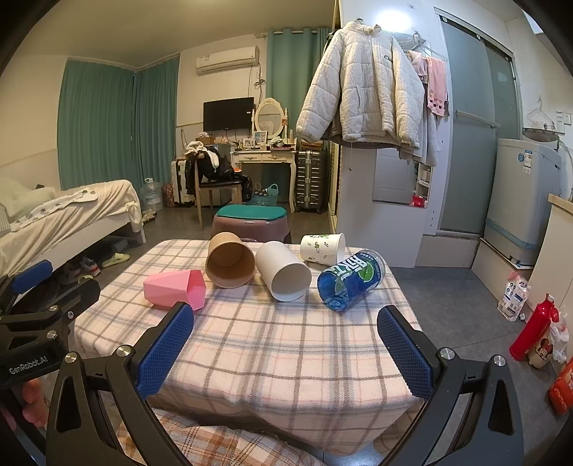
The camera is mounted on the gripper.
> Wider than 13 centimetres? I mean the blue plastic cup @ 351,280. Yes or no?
No
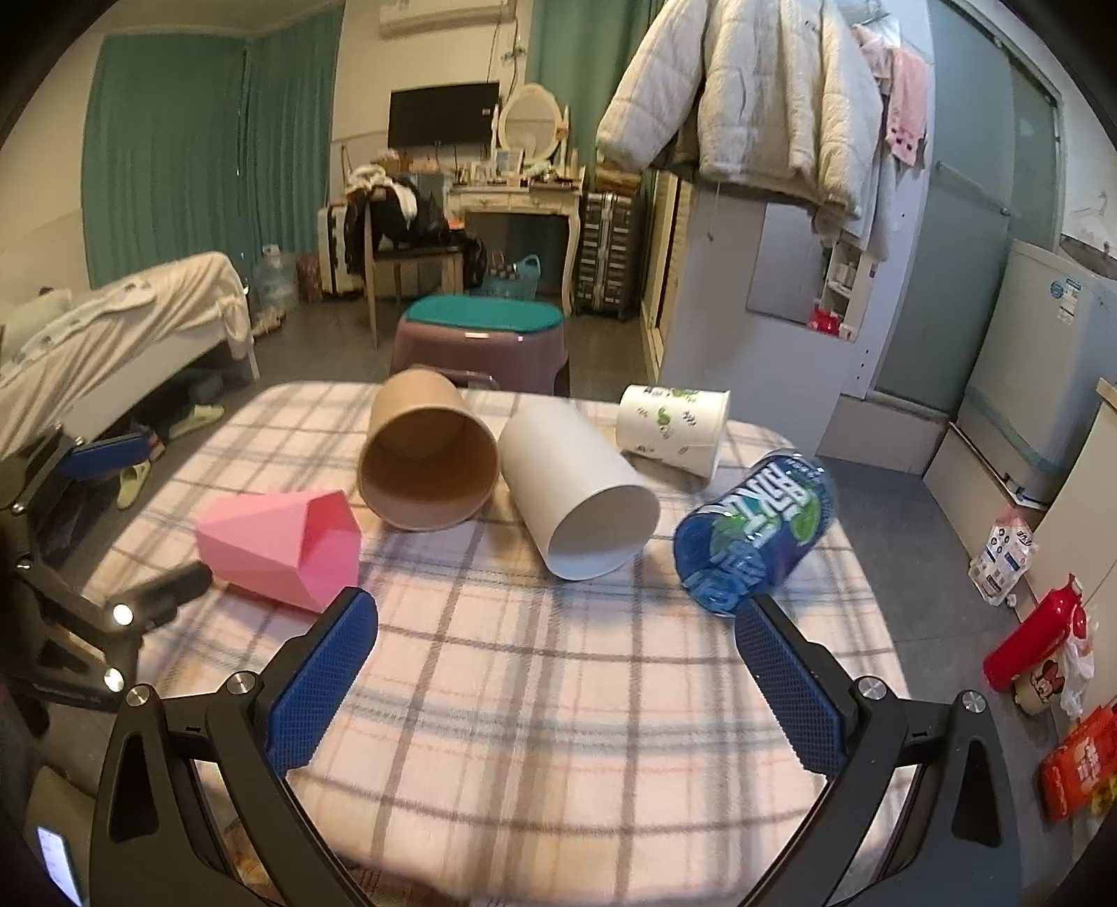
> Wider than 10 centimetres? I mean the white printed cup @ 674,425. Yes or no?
No
